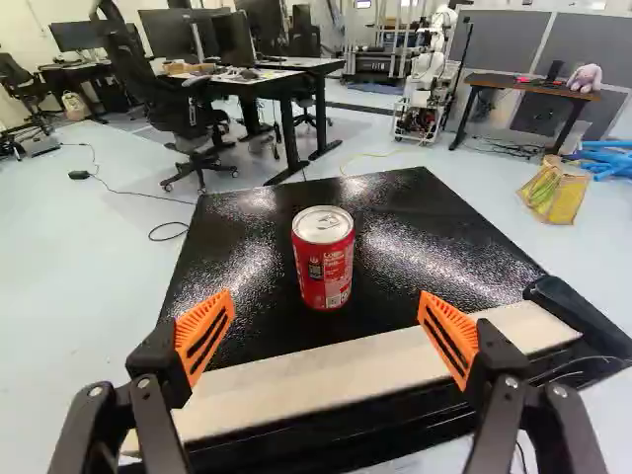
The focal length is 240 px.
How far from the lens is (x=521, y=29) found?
2204mm

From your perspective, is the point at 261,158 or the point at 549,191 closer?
the point at 549,191

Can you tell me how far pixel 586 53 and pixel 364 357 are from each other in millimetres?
3549

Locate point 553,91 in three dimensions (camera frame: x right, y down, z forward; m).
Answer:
(1.925, -1.294, 1.918)

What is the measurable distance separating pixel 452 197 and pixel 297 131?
306.4 cm

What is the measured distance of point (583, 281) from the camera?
1.263 meters

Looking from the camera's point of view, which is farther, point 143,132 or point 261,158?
point 143,132

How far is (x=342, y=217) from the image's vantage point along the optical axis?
218 millimetres

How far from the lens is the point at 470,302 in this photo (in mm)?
270

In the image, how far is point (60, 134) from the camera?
331.0 centimetres

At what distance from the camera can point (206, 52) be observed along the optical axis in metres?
2.124

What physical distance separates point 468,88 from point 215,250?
3.413 meters

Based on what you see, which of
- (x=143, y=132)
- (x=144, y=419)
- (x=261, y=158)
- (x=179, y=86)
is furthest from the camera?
(x=143, y=132)

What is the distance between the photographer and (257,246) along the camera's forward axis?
0.360 meters

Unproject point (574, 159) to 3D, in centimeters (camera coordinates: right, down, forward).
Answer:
(248.0, -85.1, 227.6)

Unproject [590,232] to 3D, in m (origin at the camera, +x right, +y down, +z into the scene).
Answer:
(1.803, -0.085, 1.554)

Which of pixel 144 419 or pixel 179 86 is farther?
pixel 179 86

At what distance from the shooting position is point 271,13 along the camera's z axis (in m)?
1.665

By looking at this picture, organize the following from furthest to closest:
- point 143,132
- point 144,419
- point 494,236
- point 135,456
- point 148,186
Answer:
point 143,132 → point 148,186 → point 494,236 → point 135,456 → point 144,419

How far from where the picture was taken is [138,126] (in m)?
3.421

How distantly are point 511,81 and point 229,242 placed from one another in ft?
9.971

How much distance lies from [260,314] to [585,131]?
343.7cm

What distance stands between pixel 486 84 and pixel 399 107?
0.934 metres
